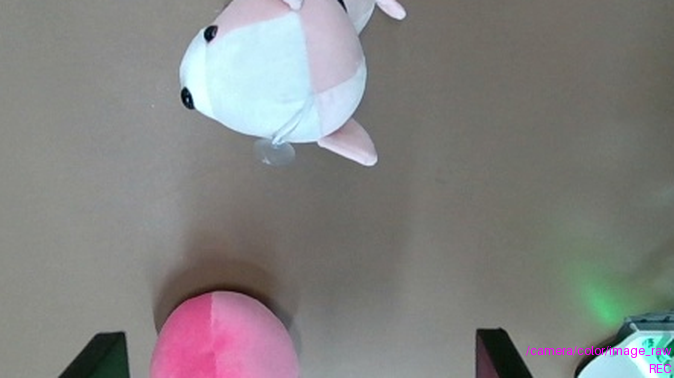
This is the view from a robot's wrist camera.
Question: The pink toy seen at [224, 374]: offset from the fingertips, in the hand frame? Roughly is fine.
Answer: 95 millimeters left, 215 millimeters down and 360 millimeters forward

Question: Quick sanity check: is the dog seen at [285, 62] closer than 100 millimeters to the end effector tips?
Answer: nope

